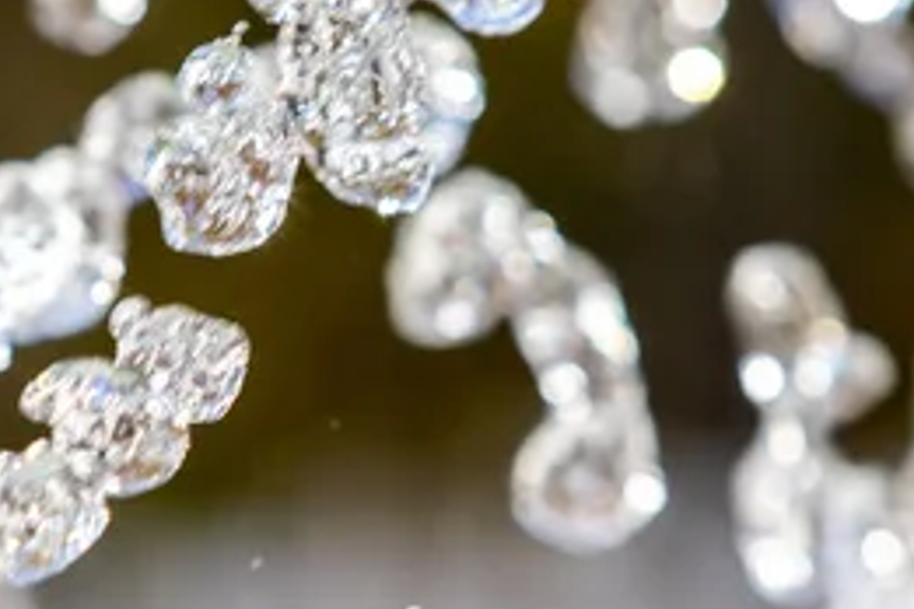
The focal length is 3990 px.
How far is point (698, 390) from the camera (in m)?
0.26
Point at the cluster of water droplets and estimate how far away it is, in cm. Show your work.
Location: (562, 351)
Endpoints: (446, 183), (635, 533)
Size in the image = √((635 - 446)² + (533 - 183)²) = 398 px
Actual size ≈ 2.1 cm
Depth = focal length × actual size / size in the image = 3990 × 2.1 / 398 = 21.1 cm
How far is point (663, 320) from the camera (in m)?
0.26
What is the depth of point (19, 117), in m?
0.26
